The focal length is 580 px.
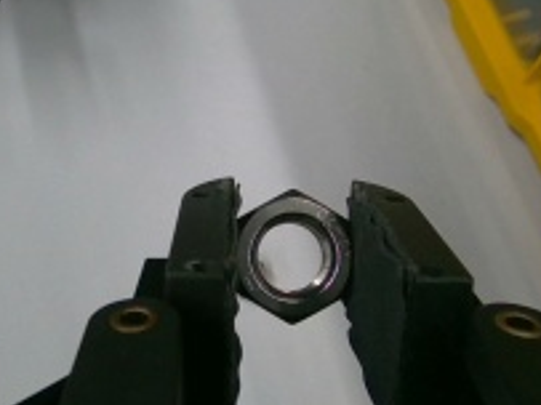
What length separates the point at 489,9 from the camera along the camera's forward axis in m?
0.324

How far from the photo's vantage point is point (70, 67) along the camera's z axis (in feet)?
1.165

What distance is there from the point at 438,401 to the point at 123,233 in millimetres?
263

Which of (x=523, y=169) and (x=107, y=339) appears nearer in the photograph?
(x=107, y=339)

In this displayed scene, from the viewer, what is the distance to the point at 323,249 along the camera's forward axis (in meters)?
0.099

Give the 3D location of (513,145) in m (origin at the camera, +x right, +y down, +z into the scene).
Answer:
(0.132, -0.032, 0.325)

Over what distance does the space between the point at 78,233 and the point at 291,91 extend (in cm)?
14.7

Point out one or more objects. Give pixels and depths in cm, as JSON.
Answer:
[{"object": "steel hex nut", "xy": [289, 257], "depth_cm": 9.8}]

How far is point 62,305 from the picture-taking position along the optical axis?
0.307 m

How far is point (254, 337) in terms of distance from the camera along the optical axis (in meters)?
0.298

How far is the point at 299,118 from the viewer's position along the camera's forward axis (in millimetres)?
336

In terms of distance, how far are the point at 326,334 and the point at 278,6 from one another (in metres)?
0.202

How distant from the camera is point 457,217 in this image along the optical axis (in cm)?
31.3

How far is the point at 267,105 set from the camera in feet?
1.115

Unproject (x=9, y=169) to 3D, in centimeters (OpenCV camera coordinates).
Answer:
(-15.5, -2.0, 33.4)

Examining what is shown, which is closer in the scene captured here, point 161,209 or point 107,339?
point 107,339

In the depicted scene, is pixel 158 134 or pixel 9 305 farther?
pixel 158 134

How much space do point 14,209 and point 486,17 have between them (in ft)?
0.940
